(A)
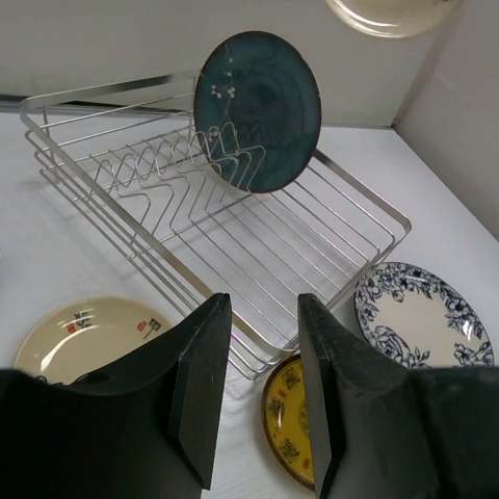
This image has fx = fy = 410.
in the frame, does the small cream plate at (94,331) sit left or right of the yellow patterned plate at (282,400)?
Left.

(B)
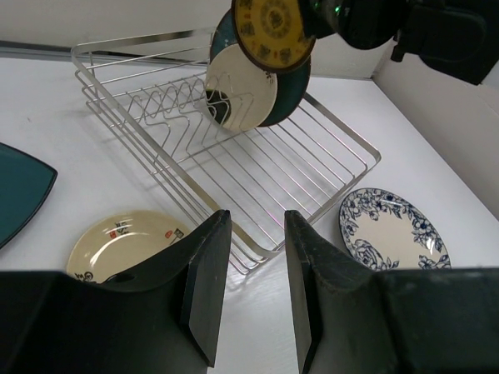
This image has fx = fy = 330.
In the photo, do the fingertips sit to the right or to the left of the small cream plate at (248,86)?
Right.

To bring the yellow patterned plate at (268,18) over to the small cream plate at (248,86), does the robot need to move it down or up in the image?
Down.

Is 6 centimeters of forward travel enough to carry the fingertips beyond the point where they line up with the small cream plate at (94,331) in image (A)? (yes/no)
No.

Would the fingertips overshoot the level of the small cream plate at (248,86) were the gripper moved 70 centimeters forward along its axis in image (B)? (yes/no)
Yes.

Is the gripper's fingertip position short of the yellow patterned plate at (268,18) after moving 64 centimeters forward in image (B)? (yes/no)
No.

